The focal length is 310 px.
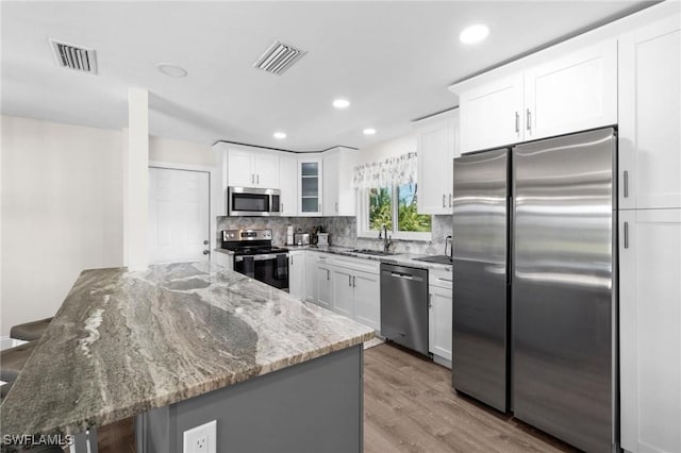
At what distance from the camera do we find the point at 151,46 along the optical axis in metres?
2.00

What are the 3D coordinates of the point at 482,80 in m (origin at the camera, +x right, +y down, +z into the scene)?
(1.04, -1.08, 2.30)

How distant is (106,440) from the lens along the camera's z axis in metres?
2.00

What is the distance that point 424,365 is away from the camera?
3000 millimetres

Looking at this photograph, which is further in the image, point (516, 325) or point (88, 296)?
point (516, 325)

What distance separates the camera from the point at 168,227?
422cm

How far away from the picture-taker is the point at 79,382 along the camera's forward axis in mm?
822

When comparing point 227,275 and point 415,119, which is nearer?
point 227,275

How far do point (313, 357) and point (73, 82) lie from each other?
3021 millimetres

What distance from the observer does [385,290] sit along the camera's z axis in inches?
135

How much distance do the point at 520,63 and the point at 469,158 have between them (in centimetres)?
67

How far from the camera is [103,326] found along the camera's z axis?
124 cm

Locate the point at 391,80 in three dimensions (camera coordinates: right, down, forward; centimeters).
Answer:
(40, -116, 248)

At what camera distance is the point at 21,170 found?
341 centimetres

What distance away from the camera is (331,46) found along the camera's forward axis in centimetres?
200

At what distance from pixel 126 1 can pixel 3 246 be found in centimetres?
337

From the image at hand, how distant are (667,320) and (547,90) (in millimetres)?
1436

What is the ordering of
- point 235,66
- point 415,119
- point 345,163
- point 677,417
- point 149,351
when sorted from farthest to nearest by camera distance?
point 345,163 > point 415,119 > point 235,66 > point 677,417 > point 149,351

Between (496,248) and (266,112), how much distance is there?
97.8 inches

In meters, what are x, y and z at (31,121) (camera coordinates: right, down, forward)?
(-3.41, -1.16, 3.45)

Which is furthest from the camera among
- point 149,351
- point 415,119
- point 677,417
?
point 415,119

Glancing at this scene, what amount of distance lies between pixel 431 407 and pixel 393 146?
3.14m
